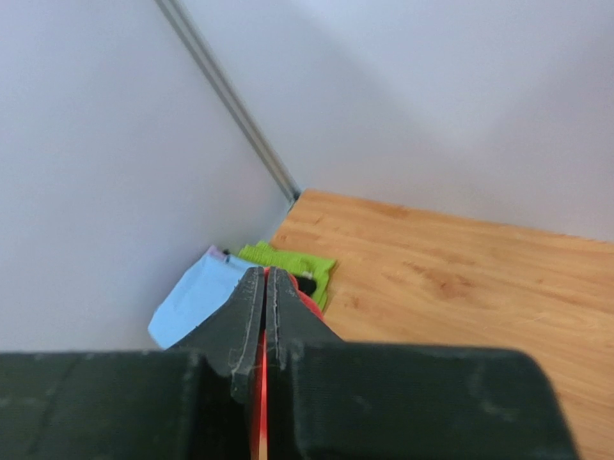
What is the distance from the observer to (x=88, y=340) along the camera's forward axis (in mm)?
762

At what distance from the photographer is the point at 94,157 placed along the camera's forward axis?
708 mm

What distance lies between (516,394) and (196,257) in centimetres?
92.8

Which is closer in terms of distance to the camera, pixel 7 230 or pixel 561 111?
pixel 561 111

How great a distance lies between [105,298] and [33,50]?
0.45m

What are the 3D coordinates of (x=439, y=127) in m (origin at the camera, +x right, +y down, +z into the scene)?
(0.205, -0.161, 0.670)

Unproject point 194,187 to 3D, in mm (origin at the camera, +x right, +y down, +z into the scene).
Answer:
(-247, -93, 881)

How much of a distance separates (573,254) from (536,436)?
78.0cm

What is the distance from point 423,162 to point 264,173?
416 mm

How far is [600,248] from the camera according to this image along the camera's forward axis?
0.69 m

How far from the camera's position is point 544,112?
0.56 meters

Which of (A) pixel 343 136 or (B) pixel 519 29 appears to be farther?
(A) pixel 343 136

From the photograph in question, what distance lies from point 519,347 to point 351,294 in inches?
11.47

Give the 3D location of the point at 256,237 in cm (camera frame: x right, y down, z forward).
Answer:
(-13.2, 2.0, 104.4)

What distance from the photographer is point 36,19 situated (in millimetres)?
598

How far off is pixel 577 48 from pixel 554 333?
38.9 cm

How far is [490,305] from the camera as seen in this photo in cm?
69.9

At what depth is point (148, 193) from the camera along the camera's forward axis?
2.629 feet

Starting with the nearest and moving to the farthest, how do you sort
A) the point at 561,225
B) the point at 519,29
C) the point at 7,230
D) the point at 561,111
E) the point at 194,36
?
the point at 519,29 → the point at 561,111 → the point at 7,230 → the point at 561,225 → the point at 194,36

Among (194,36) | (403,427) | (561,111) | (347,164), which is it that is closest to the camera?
(403,427)

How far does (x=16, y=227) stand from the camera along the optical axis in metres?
0.63

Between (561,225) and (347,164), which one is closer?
(561,225)

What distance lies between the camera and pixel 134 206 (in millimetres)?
782
